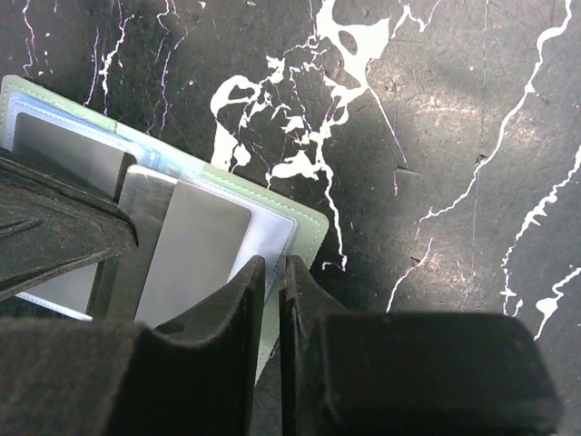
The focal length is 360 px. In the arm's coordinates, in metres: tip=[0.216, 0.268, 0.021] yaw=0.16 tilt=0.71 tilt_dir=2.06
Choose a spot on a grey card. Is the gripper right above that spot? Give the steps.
Grey card: pixel (204, 227)
Spot straight below the gripper: (273, 259)
Error right in the image ≈ -0.029 m
Error up in the image ≈ 0.012 m
Image right, in the arm's axes = (cos(yaw), sin(yaw)) = (cos(0.16), sin(0.16)) = (0.987, 0.159)
Image up, in the arm's axes = (-sin(yaw), cos(yaw)) = (-0.159, 0.987)
Move = error right × image right + error up × image up = -0.029 × (0.987, 0.159) + 0.012 × (-0.159, 0.987) = (-0.031, 0.007) m
New position = tip + move = (0.216, 0.268) + (-0.031, 0.007) = (0.185, 0.275) m
Length of the move = √((-0.031)² + 0.007²) = 0.032 m
Lined up (within 0.02 m)? 0.032 ≥ 0.02, so no
